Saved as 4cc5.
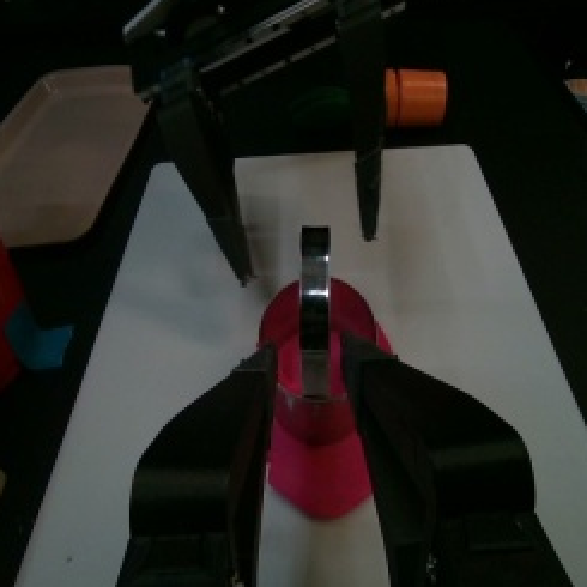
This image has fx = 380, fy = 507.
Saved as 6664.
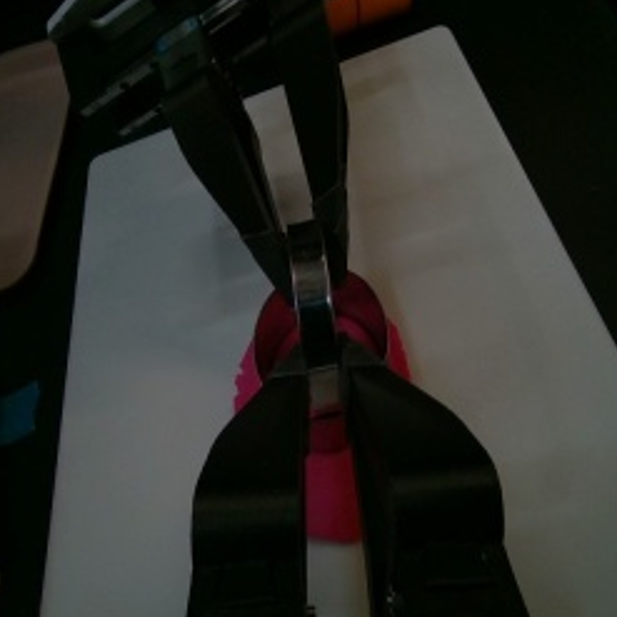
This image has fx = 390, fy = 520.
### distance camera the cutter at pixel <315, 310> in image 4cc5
0.128 m

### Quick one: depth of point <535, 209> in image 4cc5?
0.265 m

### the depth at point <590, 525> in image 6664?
0.144 m

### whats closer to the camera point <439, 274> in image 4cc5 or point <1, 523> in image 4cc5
point <1, 523> in image 4cc5

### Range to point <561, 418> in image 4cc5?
0.188 m

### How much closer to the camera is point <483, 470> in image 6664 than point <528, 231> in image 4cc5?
0.181 m

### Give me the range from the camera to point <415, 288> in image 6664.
0.188 m

